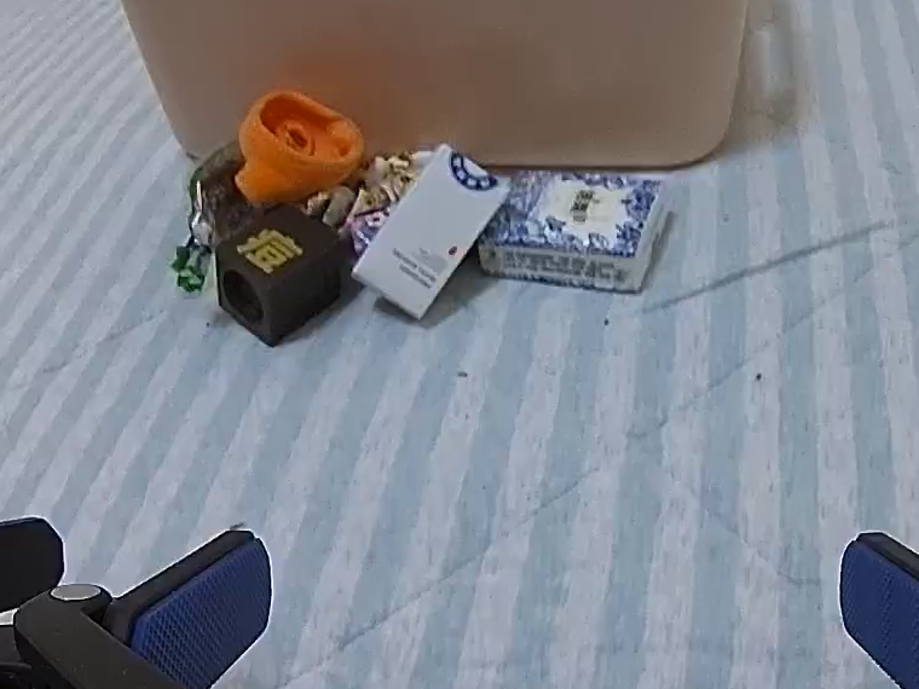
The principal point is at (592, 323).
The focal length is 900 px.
Estimate the offset from the camera to the yellow character in cm, expressed along x right, y up, z backward. -> (-10.4, 2.0, -31.3)
